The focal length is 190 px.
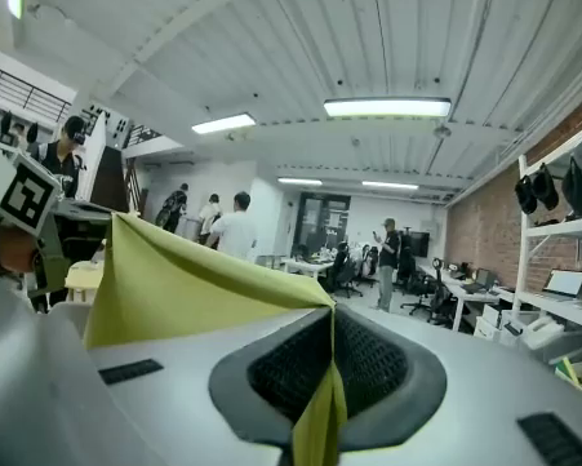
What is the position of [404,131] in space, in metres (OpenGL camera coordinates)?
(1.526, 1.416, -2.167)

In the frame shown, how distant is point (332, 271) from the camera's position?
2955mm

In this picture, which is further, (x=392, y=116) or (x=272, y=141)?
(x=272, y=141)

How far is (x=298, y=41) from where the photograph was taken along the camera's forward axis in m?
1.291

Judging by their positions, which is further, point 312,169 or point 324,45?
point 312,169

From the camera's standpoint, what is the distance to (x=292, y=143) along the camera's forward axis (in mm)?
3530

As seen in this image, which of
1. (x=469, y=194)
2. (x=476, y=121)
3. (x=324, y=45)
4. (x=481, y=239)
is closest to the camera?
(x=324, y=45)

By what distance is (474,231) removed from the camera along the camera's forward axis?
8.404 feet

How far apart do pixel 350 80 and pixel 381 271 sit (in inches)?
110.57

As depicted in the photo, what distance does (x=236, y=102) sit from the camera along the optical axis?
8.125ft

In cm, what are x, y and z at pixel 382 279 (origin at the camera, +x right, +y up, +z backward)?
(147.9, -80.2, -296.7)

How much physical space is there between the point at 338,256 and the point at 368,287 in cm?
251.8

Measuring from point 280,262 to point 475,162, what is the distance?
205.67 inches

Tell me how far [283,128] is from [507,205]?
11.580 feet

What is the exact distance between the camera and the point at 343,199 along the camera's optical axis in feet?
16.400

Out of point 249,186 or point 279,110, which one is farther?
point 249,186

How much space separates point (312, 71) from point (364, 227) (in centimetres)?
389.2

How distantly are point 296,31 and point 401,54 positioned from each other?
94.7 cm

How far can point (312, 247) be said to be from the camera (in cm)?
373.7

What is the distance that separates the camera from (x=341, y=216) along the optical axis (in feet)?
16.336

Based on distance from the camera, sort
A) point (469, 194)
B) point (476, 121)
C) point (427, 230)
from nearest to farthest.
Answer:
point (476, 121), point (469, 194), point (427, 230)

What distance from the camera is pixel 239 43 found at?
4.657 ft

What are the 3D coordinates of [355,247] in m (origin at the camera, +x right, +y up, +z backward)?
(1.382, -0.327, -4.079)
